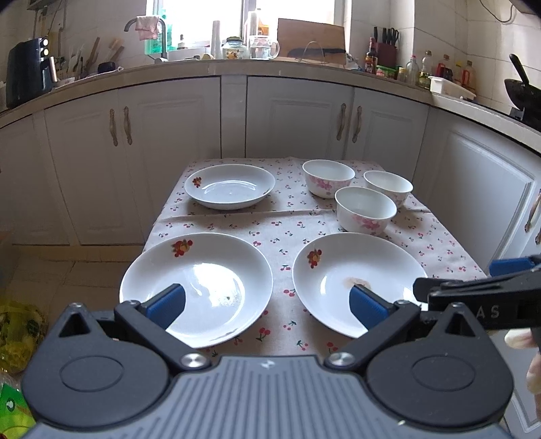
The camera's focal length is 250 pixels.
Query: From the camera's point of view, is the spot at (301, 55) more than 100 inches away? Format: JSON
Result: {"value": false}
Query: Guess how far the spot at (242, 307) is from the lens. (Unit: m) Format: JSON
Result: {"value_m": 0.277}
